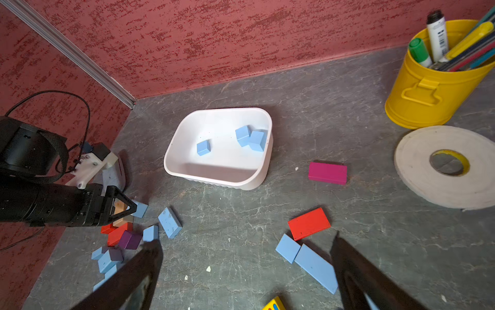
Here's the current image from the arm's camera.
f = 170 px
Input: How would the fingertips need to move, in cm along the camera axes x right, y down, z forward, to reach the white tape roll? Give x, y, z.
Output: (30.9, -3.0, 16.5)
